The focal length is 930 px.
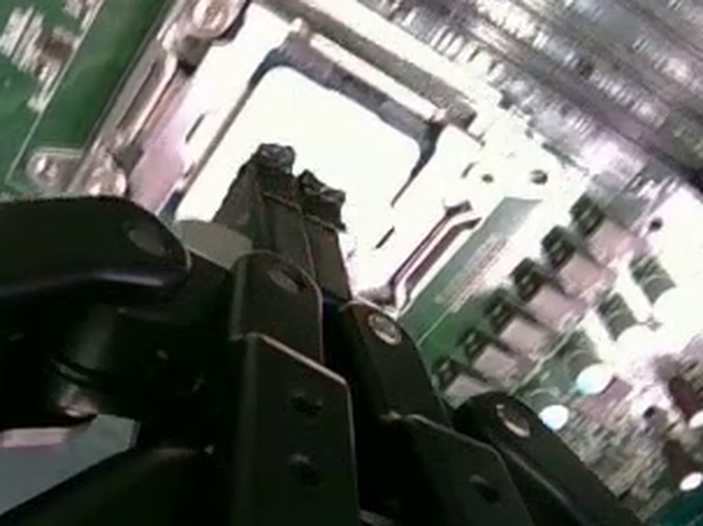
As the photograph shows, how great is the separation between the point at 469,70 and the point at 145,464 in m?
0.135

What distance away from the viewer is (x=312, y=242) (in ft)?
0.472

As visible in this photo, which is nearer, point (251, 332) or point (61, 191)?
point (251, 332)

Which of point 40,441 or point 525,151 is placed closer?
point 40,441

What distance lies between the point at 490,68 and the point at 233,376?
12.4 centimetres

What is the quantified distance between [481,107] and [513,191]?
0.022 metres

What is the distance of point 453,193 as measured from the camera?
209 millimetres

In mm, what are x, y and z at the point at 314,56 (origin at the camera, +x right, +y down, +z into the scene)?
(-8, -42, 189)

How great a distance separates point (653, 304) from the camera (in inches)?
9.00

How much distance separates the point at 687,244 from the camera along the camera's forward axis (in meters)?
0.228

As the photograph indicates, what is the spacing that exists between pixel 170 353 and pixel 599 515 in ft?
0.174

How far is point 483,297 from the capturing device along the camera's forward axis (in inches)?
9.03

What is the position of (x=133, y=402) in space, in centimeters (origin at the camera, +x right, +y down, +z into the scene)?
(-2.6, 1.7, 10.8)

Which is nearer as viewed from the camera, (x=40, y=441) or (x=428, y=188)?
(x=40, y=441)

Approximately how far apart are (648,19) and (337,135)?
0.215 feet

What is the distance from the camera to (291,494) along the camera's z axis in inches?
3.06

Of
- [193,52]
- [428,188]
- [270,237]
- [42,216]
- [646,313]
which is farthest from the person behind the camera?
[646,313]

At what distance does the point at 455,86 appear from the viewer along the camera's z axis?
198 millimetres

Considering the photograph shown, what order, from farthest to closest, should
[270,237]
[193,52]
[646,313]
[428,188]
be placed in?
[646,313] > [428,188] > [193,52] > [270,237]

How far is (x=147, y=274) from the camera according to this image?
0.343 feet

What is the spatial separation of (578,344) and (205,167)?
4.13 inches

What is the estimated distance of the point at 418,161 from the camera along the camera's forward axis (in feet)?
0.663

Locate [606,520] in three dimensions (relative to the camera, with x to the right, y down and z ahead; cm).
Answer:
(2.9, 3.0, 11.1)
